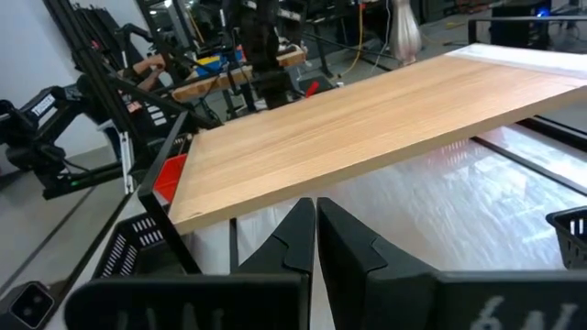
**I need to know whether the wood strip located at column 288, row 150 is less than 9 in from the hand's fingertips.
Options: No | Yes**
Yes

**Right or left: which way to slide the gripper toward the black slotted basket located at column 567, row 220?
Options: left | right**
right

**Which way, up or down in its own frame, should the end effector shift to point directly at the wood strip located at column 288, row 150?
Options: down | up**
down

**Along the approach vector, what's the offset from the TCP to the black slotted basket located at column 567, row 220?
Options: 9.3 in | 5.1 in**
5.1 in

